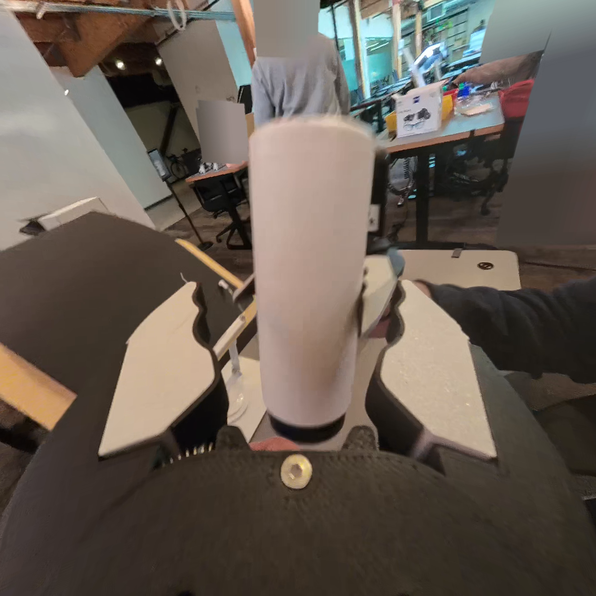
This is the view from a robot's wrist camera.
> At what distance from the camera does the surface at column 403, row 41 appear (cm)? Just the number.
474.0
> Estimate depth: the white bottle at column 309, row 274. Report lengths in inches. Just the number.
5.2
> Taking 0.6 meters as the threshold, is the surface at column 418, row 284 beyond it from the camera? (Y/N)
N.
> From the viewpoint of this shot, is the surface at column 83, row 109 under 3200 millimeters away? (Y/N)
N.
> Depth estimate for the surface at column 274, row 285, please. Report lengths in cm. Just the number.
14.1
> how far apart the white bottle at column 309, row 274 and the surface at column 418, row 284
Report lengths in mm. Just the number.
213
